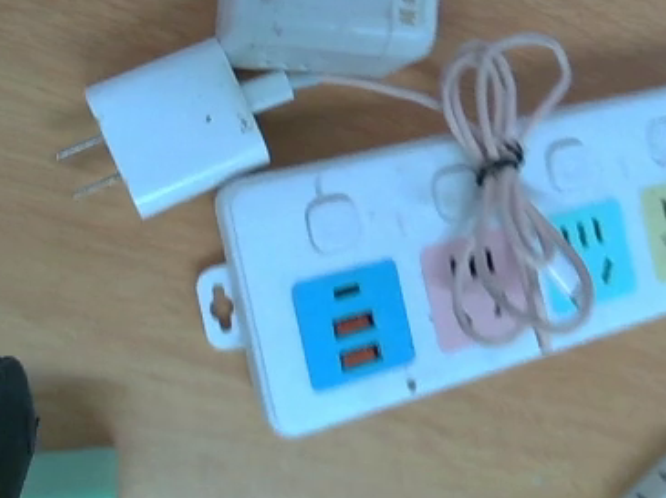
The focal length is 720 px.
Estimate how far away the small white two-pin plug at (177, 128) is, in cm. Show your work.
True size ≈ 4.1 cm
Endpoints: (147, 62), (205, 190)
Apparent size = sqrt((205 - 147)^2 + (190 - 62)^2) = 141 px
Distance from the camera = focal length * true size / apparent size = 720 * 4.1 / 141 = 20.9 cm
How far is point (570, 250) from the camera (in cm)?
23.0
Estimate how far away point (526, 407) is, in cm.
26.3
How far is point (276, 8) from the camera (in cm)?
18.7
